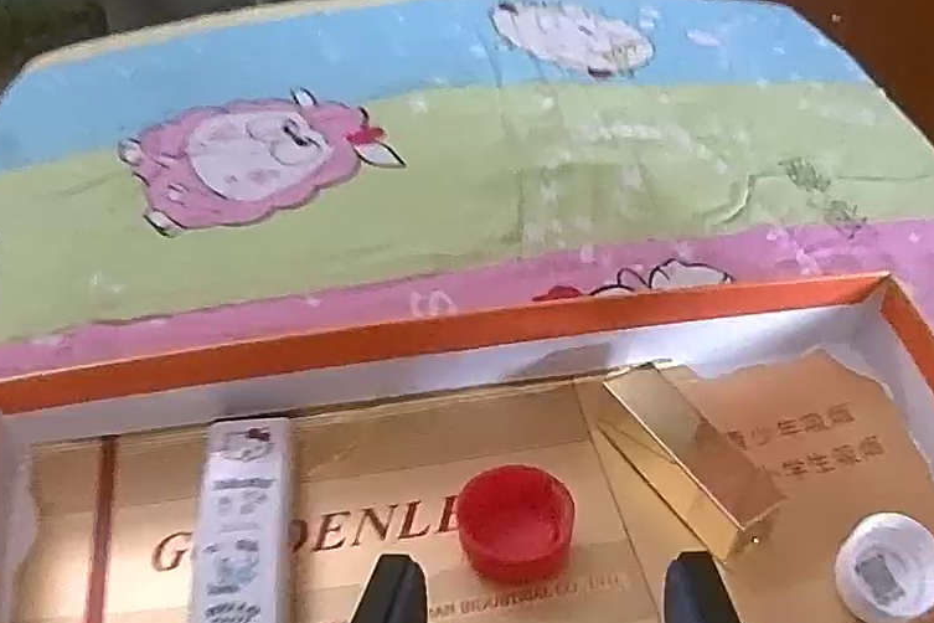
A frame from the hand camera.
Pushing the round white cap at [891, 566] from its left side in the image, would it travel toward the middle or the edge of the photo?
A: the edge
B: the middle
A: the edge
From the camera's view, which of the two is not the rightmost: the round white cap at [891, 566] or the round red plastic cap at [516, 525]?
A: the round red plastic cap
B: the round white cap
A: the round red plastic cap
